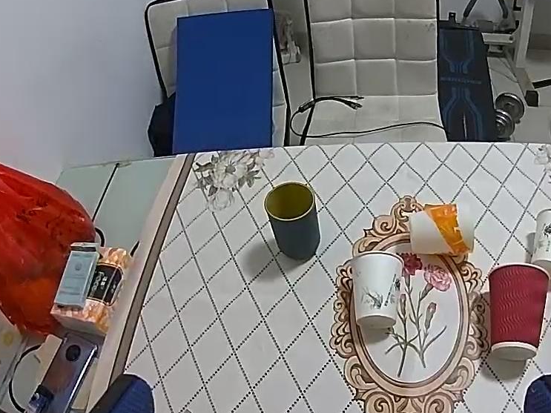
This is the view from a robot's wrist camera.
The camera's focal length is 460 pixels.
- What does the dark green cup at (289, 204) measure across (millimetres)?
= 65
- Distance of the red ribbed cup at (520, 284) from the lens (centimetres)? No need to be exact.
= 56
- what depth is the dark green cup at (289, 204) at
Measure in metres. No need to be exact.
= 0.66
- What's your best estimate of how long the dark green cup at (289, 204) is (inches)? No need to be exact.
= 5
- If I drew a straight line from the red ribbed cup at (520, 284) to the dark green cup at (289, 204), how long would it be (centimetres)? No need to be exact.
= 34
